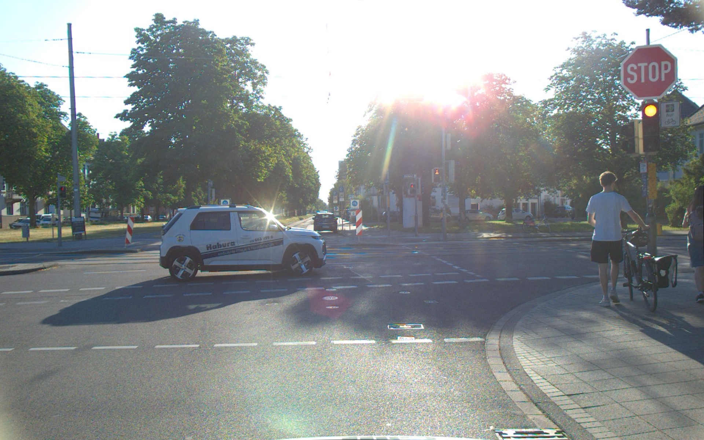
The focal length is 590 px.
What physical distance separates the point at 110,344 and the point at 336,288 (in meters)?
5.25

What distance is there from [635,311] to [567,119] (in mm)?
29992

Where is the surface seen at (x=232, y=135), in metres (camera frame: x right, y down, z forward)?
(-8.73, -5.34, 41.19)

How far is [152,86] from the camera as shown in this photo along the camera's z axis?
36702 mm

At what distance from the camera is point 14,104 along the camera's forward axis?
55.8 metres

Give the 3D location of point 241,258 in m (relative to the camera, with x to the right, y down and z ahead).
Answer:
(-2.60, 0.89, 13.23)

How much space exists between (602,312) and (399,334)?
9.73 feet

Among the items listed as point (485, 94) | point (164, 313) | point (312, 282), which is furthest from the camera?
point (485, 94)

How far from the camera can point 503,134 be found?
36.3 meters

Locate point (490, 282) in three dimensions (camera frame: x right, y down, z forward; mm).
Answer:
(2678, 1281, 11981)

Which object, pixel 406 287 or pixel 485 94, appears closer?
pixel 406 287

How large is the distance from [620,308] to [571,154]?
91.1 ft

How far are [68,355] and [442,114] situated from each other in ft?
97.5

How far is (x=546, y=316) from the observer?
8.33m

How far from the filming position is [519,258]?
648 inches

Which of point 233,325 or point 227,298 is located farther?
point 227,298

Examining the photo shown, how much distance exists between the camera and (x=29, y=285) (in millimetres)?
12861

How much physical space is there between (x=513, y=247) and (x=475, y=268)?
246 inches

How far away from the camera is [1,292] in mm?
11974

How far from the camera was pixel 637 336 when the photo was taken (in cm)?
663

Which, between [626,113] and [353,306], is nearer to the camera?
[353,306]

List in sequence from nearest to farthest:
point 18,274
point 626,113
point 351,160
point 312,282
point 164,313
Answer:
point 164,313 < point 312,282 < point 18,274 < point 626,113 < point 351,160

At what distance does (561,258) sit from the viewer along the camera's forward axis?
16.4m
